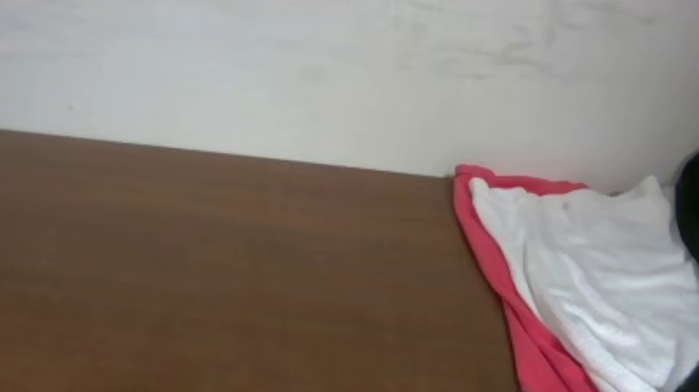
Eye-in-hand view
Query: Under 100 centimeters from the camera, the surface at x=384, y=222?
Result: Yep
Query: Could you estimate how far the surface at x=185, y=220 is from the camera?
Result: Approx. 44.7 centimeters
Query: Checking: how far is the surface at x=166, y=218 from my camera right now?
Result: Approx. 44.8 centimeters
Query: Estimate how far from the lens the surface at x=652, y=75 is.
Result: Approx. 49.1 centimeters
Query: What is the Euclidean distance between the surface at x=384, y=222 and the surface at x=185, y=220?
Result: Approx. 16.1 centimeters
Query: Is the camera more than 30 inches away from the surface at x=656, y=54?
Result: Nope
